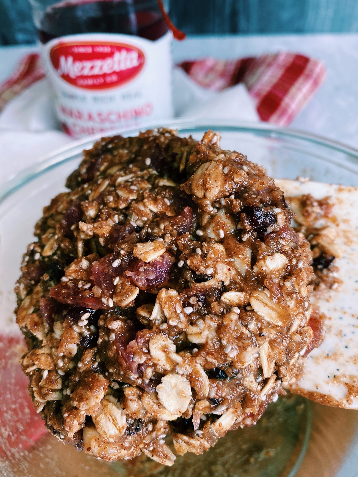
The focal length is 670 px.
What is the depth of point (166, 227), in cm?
26.7
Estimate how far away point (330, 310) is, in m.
0.302
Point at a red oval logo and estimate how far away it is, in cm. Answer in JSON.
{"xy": [96, 63], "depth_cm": 39.7}
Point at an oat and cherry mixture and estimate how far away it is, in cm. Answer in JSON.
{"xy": [164, 298], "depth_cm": 25.6}
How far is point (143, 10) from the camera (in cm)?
39.5
